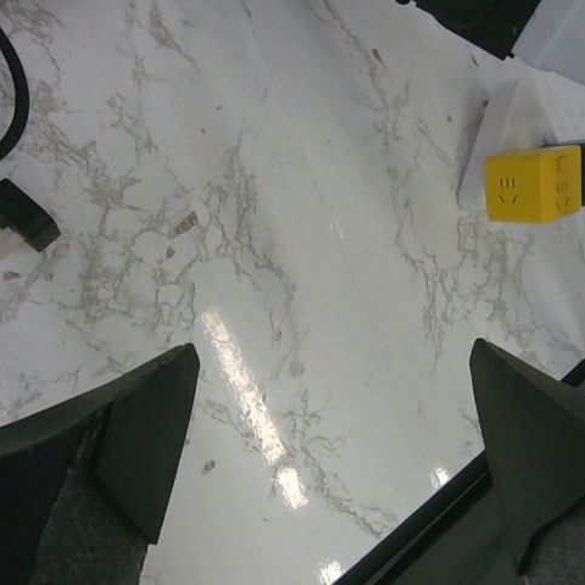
Prompt: fingertips to the plug at column 15, row 212, forward component along the gripper's axis only?
Response: about 11.2 cm

Prompt: The plug at column 15, row 212 sits on which side of the fingers, left or right?
Response: left

